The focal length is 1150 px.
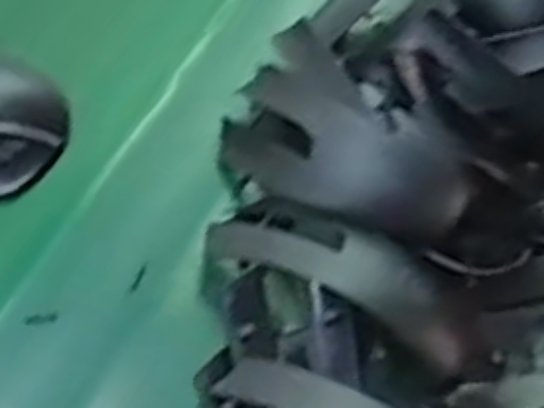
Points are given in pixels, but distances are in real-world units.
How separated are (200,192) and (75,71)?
23.3 cm

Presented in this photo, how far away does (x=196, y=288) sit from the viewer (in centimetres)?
49.3

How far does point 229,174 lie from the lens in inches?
21.04

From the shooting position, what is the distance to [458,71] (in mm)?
541

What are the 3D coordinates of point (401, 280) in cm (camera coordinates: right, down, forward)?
(5.2, 3.1, 46.8)

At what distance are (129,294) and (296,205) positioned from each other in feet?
0.271

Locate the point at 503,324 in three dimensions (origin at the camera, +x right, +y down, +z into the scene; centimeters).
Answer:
(9.9, 5.2, 50.2)

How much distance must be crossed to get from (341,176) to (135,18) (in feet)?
0.786

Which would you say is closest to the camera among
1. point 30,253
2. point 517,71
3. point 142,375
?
point 142,375

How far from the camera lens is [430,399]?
476 millimetres

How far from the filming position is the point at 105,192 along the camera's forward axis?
52.7 cm

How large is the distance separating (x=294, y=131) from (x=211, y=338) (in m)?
0.099

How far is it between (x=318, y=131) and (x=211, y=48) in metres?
0.096

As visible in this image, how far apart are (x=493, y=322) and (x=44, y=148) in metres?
0.219

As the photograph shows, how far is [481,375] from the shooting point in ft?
1.581

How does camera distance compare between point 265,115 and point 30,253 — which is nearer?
point 265,115

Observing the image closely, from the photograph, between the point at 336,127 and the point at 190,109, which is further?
the point at 190,109

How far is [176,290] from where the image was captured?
49.6cm

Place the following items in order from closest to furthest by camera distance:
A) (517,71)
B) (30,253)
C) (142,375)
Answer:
(142,375)
(517,71)
(30,253)

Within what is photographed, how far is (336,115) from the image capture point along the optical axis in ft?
1.647

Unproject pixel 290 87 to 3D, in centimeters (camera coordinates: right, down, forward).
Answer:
(0.8, -5.2, 52.0)

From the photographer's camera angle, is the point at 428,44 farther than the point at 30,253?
No

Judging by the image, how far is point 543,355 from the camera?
19.20 inches
